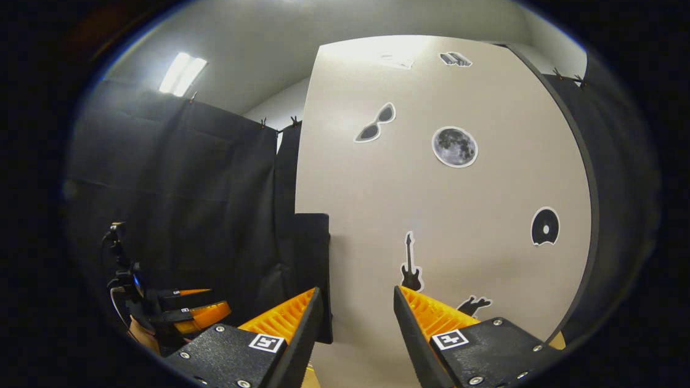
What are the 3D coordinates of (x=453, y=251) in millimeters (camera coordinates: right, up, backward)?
(90, -54, -140)

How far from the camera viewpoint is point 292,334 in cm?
7.3

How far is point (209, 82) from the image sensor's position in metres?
1.40

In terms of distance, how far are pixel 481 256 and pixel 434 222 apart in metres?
0.06

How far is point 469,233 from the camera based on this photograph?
138 millimetres

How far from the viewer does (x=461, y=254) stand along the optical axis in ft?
0.45

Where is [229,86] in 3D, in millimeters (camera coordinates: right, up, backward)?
(-1280, 1338, -1591)

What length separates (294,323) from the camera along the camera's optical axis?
0.276 feet

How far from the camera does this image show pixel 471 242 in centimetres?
13.5

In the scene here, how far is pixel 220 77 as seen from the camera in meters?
1.41

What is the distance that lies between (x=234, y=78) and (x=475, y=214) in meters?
2.36

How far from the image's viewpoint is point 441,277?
140 millimetres

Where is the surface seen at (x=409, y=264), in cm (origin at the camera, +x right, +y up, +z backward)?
(5.4, -6.8, -15.1)

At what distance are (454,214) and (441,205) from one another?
0.049 ft
